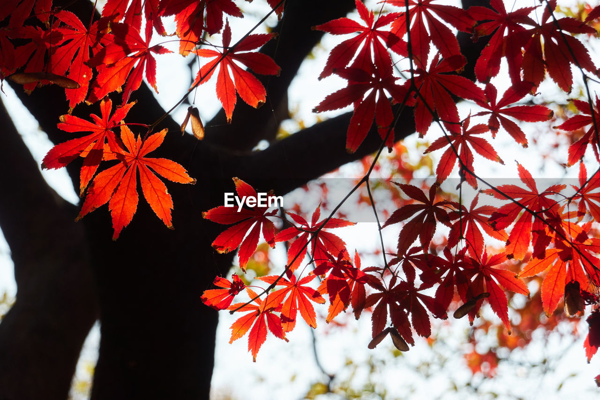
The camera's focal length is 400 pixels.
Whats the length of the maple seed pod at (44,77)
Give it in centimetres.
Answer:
4.5 centimeters
